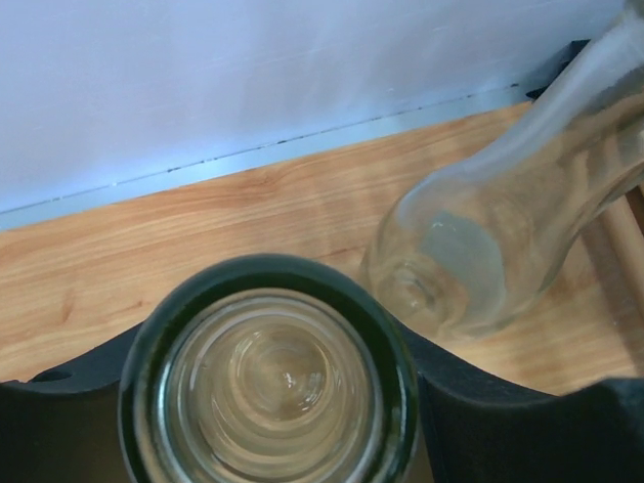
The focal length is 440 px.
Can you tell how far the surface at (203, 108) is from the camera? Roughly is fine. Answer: It's roughly 0.33m from the lens.
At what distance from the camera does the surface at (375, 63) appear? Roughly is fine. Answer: Around 0.35m.
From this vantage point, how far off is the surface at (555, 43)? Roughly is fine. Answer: Depth: 0.40m.
